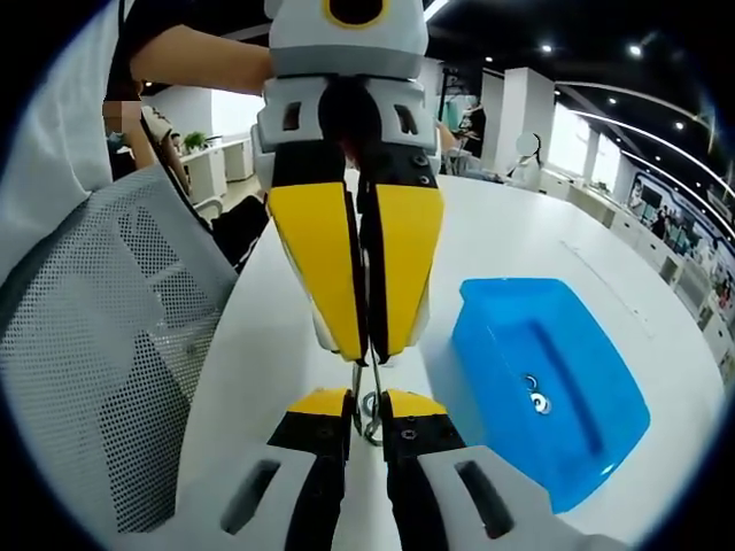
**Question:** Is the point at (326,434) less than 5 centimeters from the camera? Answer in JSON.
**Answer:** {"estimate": false}

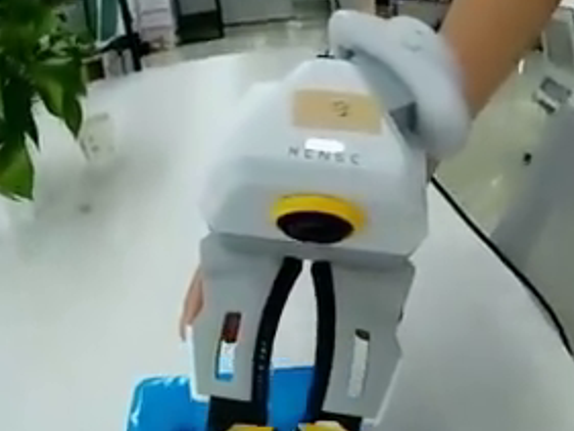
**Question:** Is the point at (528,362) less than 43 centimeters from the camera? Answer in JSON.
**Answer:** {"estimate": true}

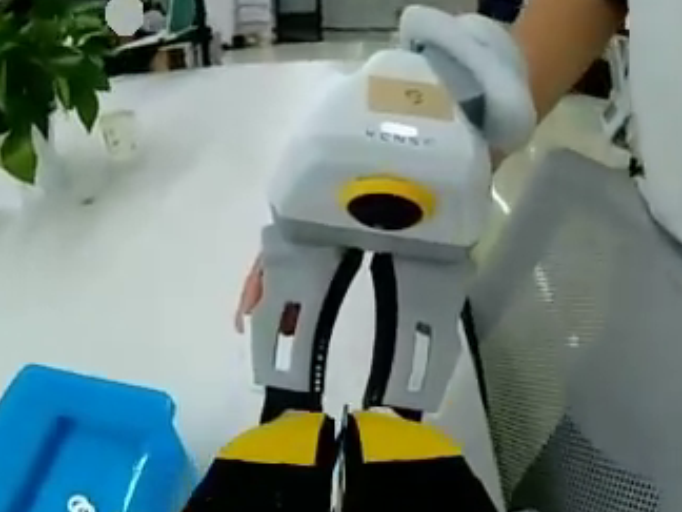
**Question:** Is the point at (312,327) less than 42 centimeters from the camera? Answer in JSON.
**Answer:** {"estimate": true}

